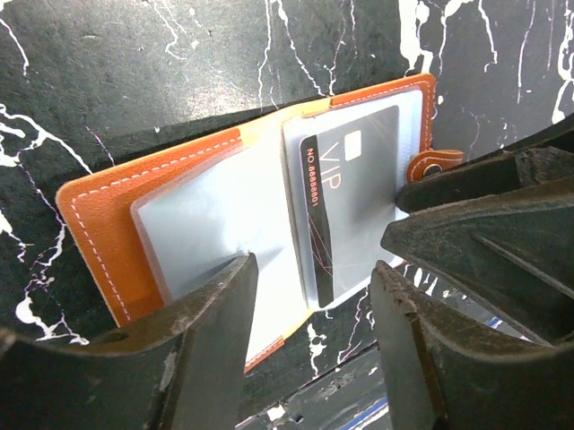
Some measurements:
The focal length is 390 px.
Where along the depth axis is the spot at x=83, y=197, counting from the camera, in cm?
11.7cm
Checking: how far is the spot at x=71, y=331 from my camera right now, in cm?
14.2cm
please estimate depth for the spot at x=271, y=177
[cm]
14.9cm
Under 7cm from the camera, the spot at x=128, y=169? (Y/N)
N
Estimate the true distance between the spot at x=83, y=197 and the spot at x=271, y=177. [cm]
6.2cm
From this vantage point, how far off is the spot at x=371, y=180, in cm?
17.2cm
